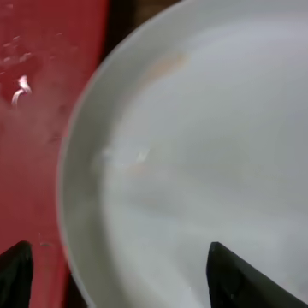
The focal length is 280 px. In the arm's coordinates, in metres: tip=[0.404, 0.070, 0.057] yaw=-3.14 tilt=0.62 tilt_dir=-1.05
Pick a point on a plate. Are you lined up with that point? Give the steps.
Plate: pixel (242, 145)
Spot straight below the gripper: (157, 226)
Gap right in the image ~ 0.045 m
Gap up in the image ~ 0.044 m
Image right, in the arm's axes = (cos(yaw), sin(yaw)) = (cos(-3.14), sin(-3.14)) = (-1.000, -0.002)
Image up, in the arm's axes = (-sin(yaw), cos(yaw)) = (0.002, -1.000)
Move = gap right * image right + gap up * image up = 0.045 * (-1.000, -0.002) + 0.044 * (0.002, -1.000) = (-0.045, -0.044) m
Goal = tip + move = (0.404, 0.070) + (-0.045, -0.044) = (0.359, 0.026) m
Length of the move = sqrt((-0.045)**2 + (-0.044)**2) = 0.063 m
Lined up (within 0.02 m)? 0.063 >= 0.02, so no
